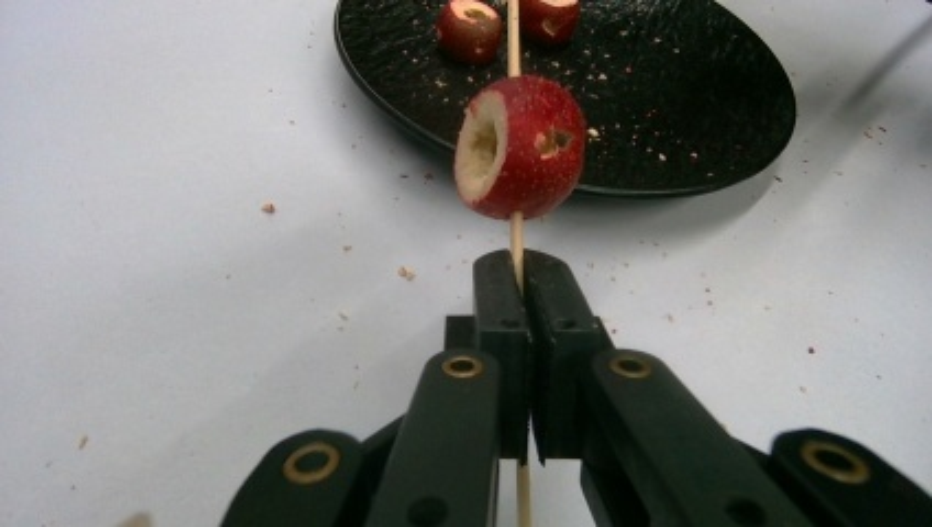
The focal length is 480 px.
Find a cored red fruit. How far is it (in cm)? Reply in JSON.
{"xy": [522, 132], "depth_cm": 8.4}
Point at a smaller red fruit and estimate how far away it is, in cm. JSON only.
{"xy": [467, 27], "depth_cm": 20.6}
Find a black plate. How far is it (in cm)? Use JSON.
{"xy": [671, 73], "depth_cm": 23.3}
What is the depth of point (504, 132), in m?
0.086
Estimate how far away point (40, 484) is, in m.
0.109
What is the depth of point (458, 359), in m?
0.074
